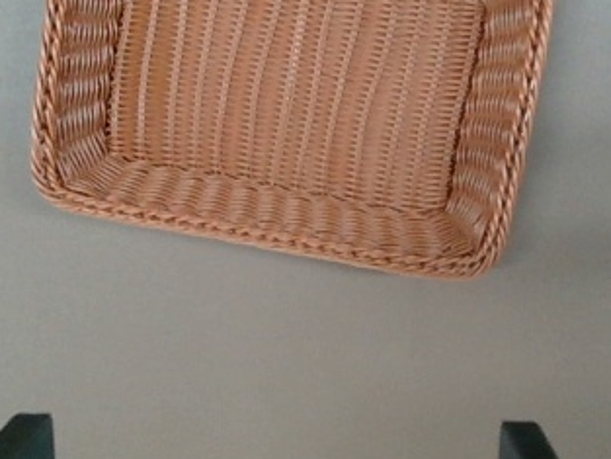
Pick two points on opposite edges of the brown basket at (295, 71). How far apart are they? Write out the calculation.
Actual span ≈ 34.4 cm
Edge pixels: (45, 25), (532, 115)
Apparent span = sqrt((532 - 45)^2 + (115 - 25)^2) = 495 px
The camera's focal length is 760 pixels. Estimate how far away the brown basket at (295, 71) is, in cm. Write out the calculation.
Depth = focal length * actual span / apparent span = 760 * 34.4 / 495 = 52.8 cm
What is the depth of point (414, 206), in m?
0.60
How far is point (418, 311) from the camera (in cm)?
61.7
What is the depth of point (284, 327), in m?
0.62
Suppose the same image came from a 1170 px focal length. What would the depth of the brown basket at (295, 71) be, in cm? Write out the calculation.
Depth = focal length * actual span / apparent span = 1170 * 34.4 / 495 = 81.3 cm
